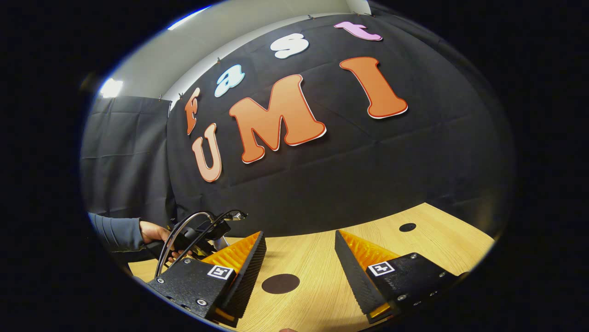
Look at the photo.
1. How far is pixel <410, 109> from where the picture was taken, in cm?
32.9 centimeters
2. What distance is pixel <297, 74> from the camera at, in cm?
46.4 centimeters
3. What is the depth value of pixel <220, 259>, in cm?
8.2 centimeters
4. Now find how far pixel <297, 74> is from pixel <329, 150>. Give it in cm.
36.8 centimeters
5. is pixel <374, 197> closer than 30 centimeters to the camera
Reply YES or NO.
NO
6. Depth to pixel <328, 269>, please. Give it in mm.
262 millimeters
